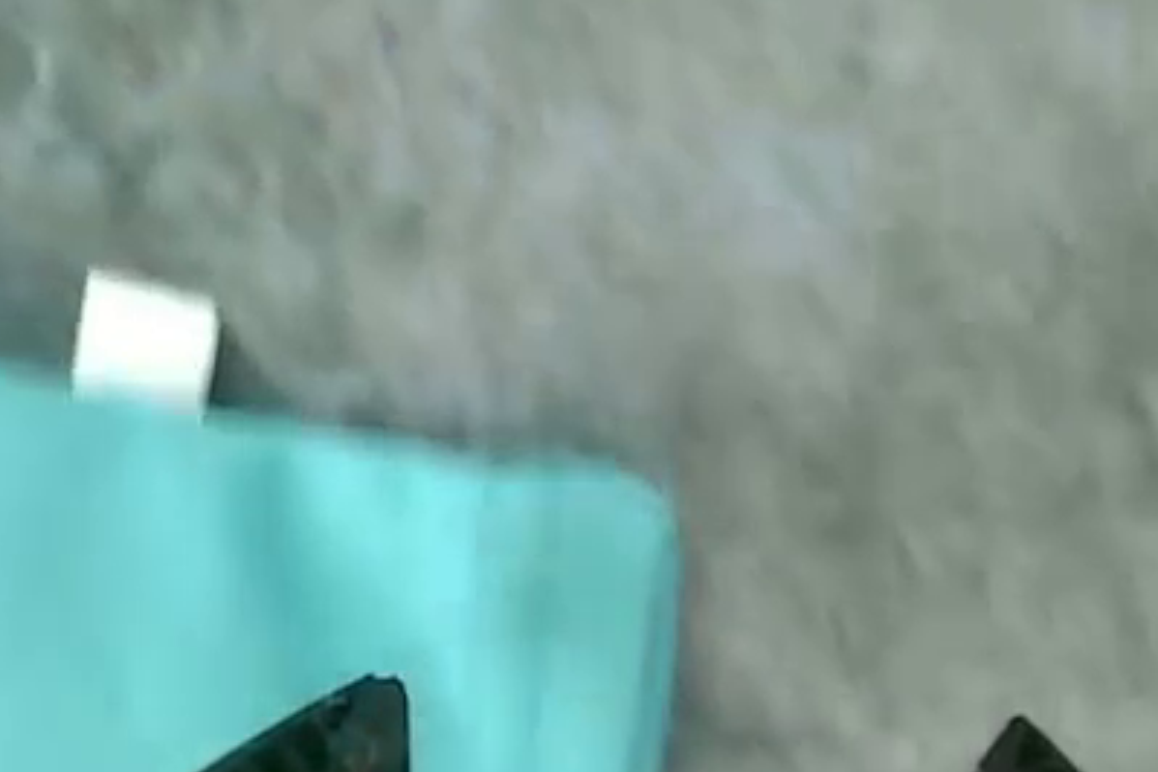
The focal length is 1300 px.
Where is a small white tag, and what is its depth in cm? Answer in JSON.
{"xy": [143, 341], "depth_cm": 13.6}
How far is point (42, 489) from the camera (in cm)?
13.4
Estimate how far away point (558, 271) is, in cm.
13.5
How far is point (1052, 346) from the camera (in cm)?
13.7
